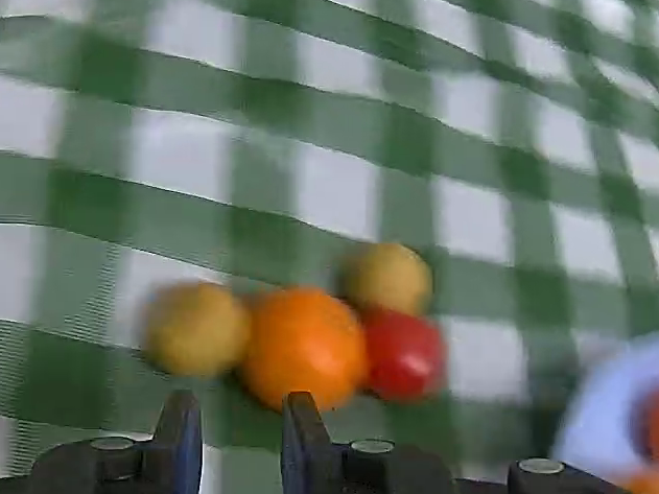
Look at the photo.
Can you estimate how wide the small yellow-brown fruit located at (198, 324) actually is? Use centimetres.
2.9
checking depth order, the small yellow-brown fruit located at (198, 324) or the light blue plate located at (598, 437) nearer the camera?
small yellow-brown fruit
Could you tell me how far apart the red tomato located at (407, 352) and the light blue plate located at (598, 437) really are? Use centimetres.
9.3
